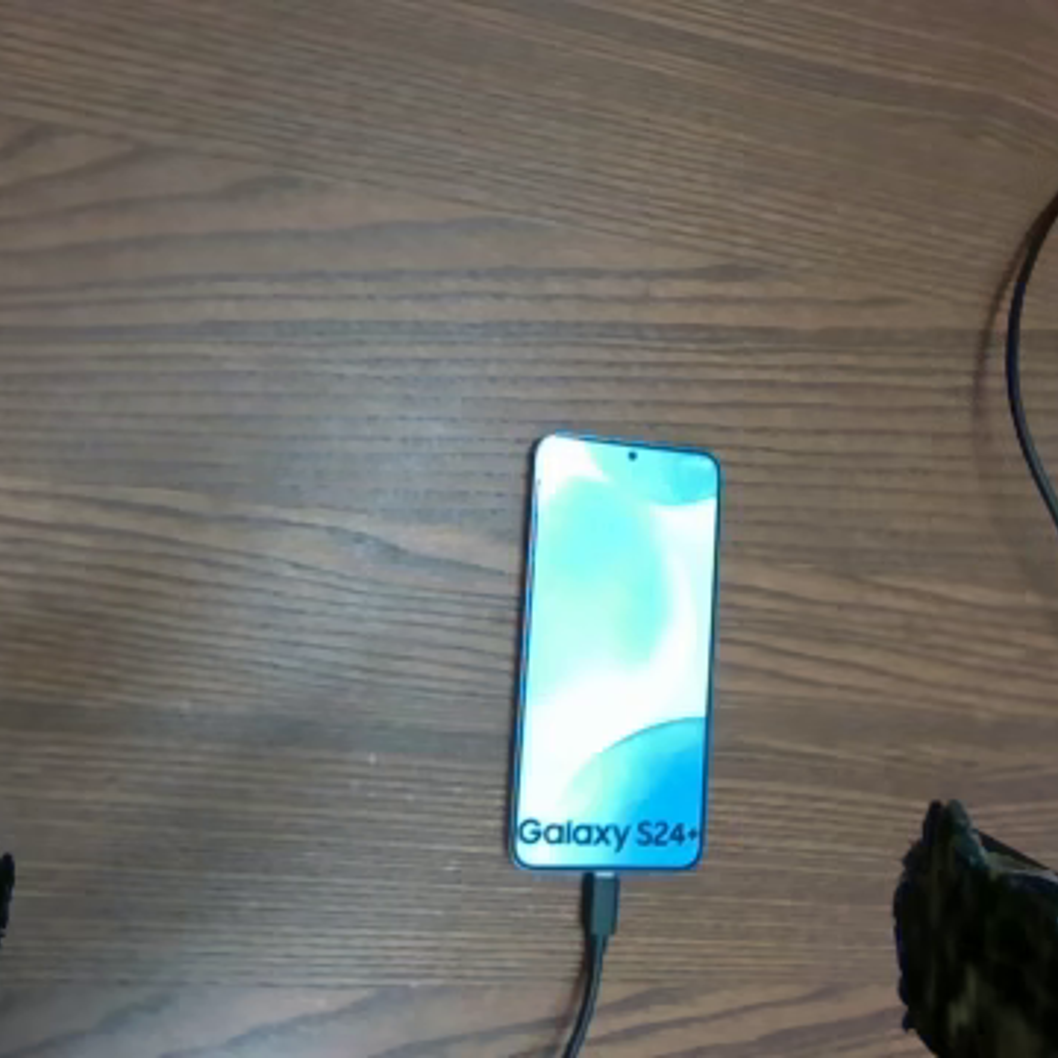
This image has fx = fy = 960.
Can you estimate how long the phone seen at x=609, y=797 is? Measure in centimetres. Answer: 15.7 centimeters.
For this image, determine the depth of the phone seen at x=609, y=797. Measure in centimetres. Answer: 34.7 centimeters.
